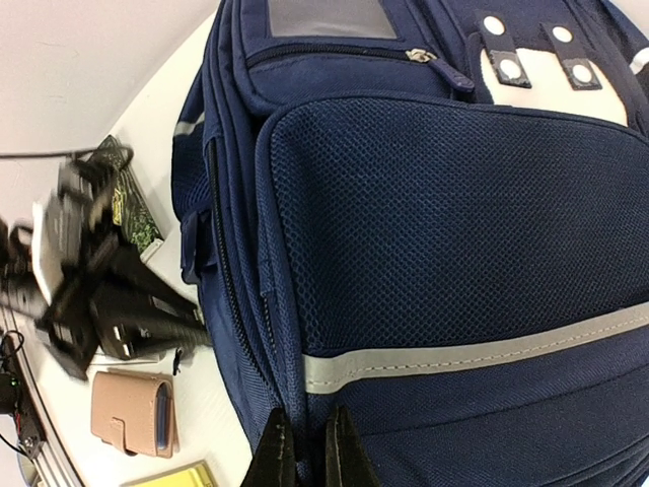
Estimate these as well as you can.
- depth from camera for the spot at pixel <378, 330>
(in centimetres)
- 11.9 centimetres
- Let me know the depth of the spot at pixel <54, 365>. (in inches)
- 14.2 inches
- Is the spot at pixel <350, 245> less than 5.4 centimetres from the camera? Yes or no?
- no
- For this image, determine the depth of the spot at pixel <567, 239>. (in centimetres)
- 14.2 centimetres
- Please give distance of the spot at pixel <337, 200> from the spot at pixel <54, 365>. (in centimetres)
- 47.0 centimetres
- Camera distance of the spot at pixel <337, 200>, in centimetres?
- 12.1 centimetres
